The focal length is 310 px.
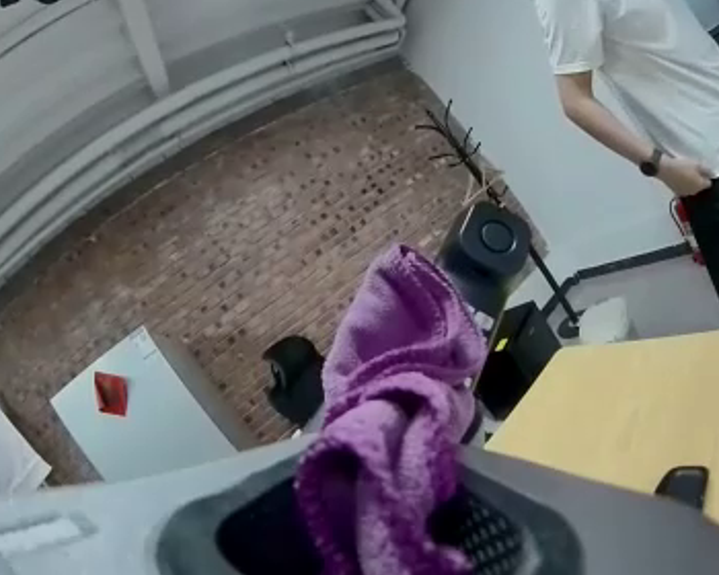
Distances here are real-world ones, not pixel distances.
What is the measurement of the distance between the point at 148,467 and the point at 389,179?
2154 mm

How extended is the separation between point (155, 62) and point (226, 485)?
79.49 inches

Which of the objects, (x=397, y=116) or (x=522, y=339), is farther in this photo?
(x=397, y=116)

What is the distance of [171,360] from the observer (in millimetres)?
1153

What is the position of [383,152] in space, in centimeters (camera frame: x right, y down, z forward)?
(17.0, -100.4, 218.8)

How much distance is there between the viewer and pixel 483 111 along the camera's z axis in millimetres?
2175

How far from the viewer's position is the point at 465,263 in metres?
0.166

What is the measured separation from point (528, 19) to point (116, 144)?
2.641 metres

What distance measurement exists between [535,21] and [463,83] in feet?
2.543

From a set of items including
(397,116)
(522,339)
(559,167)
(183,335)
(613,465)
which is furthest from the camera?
(397,116)

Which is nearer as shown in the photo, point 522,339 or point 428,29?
point 522,339

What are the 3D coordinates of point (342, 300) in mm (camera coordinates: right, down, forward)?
(-110, 84, 1927)

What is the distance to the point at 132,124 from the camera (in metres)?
1.359

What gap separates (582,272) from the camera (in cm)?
226.9

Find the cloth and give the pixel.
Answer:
(397, 450)

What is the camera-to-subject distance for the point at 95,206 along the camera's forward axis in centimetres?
162.7

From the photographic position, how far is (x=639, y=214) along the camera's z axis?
63.52 inches

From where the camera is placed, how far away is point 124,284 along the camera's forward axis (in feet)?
5.275
